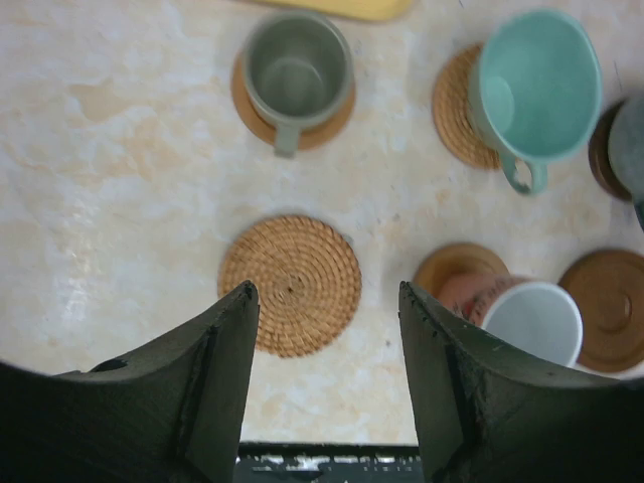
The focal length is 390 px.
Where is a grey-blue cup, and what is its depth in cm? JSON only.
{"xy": [298, 69], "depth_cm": 27.5}
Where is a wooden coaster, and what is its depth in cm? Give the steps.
Pixel: (300, 264)
Edges: (252, 227), (334, 337)
Span in the image = √((334 - 252)² + (337 - 227)²) = 137 px
Physical span ≈ 10.5 cm
Distance from the camera = focal length × physical span / span in the image = 390 × 10.5 / 137 = 29.9 cm
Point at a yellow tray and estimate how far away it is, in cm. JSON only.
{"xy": [380, 14], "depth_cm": 29.2}
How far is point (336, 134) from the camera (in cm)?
29.3
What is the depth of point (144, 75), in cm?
27.3
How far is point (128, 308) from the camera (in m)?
0.28
